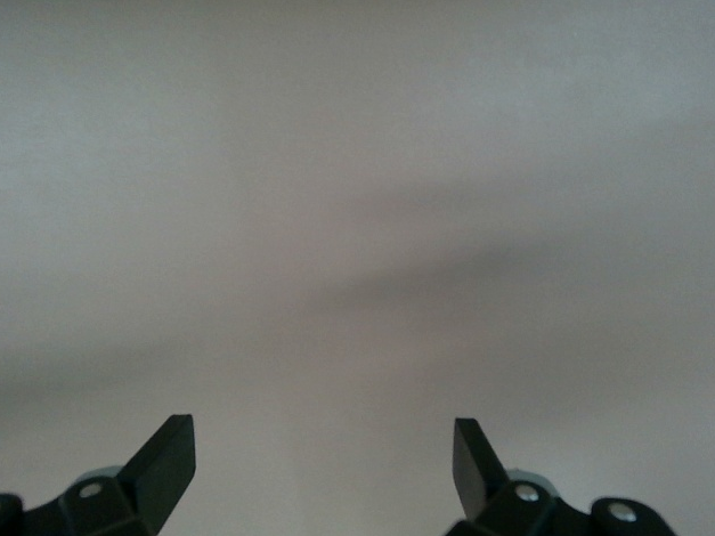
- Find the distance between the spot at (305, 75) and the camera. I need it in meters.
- 0.405 meters.
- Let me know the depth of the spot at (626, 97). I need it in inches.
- 18.0 inches.
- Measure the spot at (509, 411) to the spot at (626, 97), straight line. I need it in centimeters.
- 37.1 centimeters.
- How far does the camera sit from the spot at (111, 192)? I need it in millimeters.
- 402 millimeters.
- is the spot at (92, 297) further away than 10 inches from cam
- Yes.
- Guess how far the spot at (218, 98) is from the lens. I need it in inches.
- 15.7 inches.
